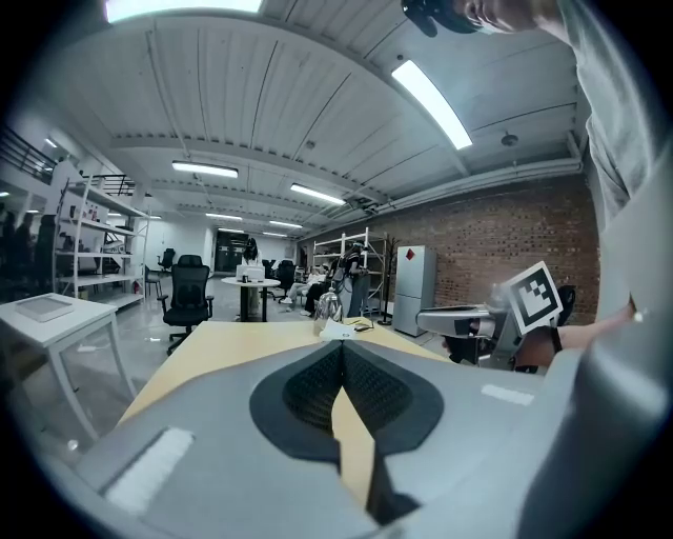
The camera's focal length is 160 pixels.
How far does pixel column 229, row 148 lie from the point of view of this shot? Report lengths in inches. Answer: Estimated at 72.9 in.
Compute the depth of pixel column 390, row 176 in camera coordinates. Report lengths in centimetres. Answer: 277.2 cm.
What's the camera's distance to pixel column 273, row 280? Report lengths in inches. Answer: Depth: 111.7 in.
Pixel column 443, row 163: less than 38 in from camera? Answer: no
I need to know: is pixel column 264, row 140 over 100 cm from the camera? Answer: yes
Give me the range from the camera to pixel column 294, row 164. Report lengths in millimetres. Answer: 2443 mm, roughly.
